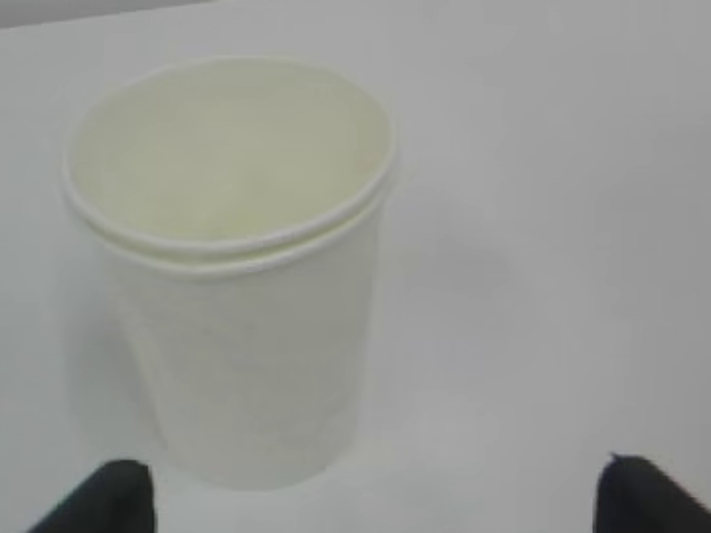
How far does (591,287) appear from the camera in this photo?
297 millimetres

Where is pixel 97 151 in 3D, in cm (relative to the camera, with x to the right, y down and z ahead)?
(-5.6, -2.5, 21.1)

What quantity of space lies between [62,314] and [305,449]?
0.328 ft

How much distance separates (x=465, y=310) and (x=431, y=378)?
0.097 ft

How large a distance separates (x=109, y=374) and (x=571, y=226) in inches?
6.09

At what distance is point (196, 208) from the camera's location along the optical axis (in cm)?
23.5

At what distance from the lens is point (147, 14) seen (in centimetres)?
44.5

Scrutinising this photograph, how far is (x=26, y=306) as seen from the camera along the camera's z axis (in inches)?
11.61

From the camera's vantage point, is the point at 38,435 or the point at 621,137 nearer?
the point at 38,435

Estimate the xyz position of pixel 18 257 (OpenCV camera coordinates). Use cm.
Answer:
(-10.8, -0.3, 31.3)

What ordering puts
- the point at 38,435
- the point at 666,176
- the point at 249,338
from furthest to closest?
the point at 666,176 → the point at 38,435 → the point at 249,338

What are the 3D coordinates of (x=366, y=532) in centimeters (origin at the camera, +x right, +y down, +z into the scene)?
(0.3, 6.4, 23.2)

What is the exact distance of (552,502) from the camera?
23.7 cm

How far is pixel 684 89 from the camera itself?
38.6 centimetres

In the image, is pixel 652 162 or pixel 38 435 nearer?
pixel 38 435

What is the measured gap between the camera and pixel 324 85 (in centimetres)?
22.6

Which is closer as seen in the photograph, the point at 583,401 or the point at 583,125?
the point at 583,401

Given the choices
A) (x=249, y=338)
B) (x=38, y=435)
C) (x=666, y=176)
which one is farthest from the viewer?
(x=666, y=176)

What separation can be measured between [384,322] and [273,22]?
0.663 feet

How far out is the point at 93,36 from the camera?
428 mm

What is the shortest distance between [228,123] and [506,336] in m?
0.104

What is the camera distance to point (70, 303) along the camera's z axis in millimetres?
295

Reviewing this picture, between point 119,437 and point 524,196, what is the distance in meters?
0.159
